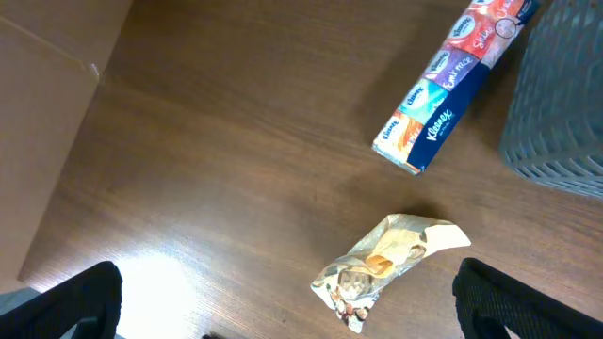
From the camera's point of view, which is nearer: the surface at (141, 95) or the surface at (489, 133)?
Going with the surface at (489, 133).

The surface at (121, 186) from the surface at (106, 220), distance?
Around 61 mm.

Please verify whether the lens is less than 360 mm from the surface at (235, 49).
no

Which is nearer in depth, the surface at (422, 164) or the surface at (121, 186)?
That would be the surface at (422, 164).

